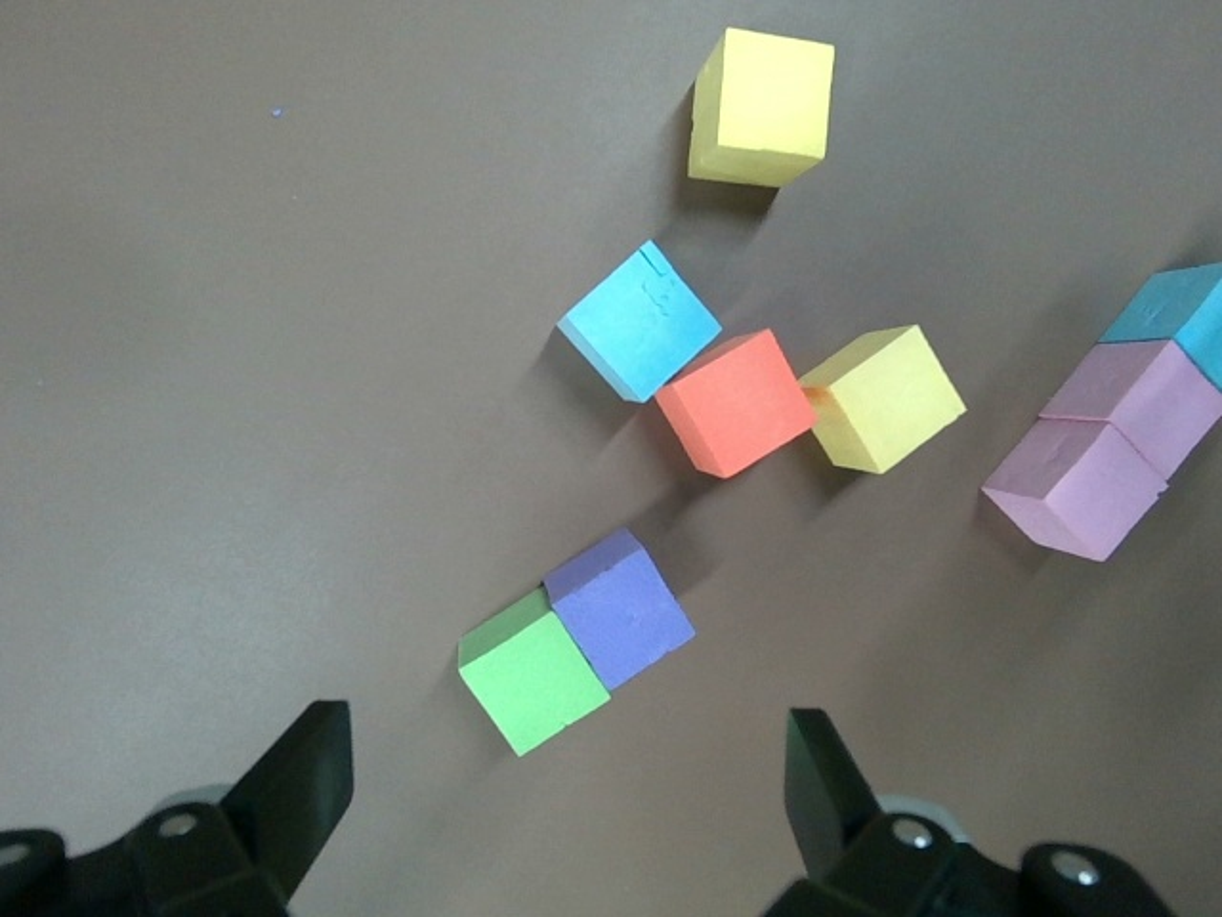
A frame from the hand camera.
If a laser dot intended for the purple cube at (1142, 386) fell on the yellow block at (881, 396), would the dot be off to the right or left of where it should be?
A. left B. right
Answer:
A
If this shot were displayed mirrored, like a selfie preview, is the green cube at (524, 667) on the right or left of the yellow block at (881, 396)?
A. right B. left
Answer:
A
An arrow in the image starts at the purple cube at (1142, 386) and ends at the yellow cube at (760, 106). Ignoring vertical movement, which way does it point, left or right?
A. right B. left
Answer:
B
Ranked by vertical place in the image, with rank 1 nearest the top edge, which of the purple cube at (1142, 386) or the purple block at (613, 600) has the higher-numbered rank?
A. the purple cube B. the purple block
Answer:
B
